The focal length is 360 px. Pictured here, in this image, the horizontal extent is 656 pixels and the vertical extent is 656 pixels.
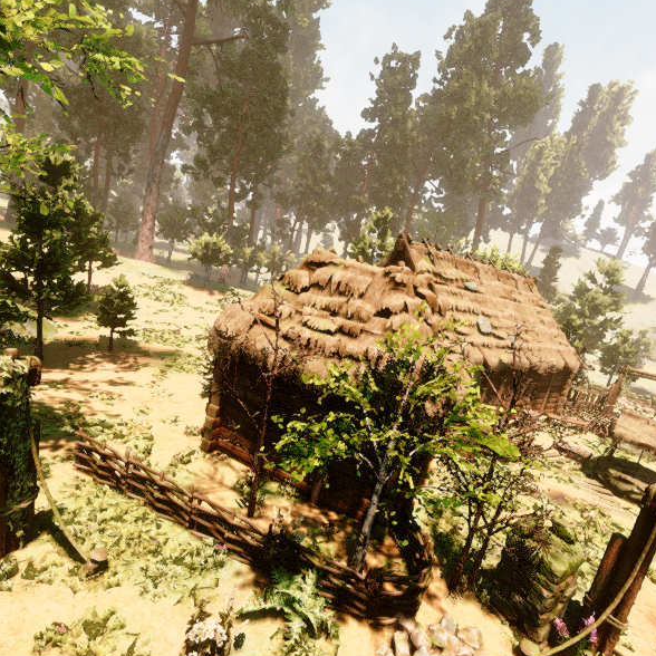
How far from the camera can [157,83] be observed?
52.0 metres

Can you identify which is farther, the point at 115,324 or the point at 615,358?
the point at 615,358

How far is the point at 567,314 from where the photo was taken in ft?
132

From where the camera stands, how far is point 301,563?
686cm

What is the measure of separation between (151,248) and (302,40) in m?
62.1

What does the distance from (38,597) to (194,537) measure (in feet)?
8.38

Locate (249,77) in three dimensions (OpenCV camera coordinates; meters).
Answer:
(-8.84, -28.44, 40.90)

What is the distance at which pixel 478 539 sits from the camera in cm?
923

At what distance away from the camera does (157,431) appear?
11891 millimetres

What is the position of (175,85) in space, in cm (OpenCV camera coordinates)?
(-1569, -2516, 3757)

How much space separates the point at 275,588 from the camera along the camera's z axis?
6502mm

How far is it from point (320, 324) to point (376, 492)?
421cm

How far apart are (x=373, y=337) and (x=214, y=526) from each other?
5.42 m

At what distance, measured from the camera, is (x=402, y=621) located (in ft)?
21.0

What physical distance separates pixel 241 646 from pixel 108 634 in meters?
2.03

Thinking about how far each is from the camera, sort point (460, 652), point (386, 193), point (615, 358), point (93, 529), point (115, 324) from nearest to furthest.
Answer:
1. point (460, 652)
2. point (93, 529)
3. point (115, 324)
4. point (615, 358)
5. point (386, 193)

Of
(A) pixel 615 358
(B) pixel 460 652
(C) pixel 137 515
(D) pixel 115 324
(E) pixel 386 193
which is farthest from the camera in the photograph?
(E) pixel 386 193

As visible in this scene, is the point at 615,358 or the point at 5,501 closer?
the point at 5,501

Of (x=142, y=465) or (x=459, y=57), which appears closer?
(x=142, y=465)

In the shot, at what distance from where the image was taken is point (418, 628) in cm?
629

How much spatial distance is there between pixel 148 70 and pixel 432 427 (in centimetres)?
7563

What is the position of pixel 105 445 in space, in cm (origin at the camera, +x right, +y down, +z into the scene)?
(-540, 287, 886)

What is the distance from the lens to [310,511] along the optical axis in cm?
920
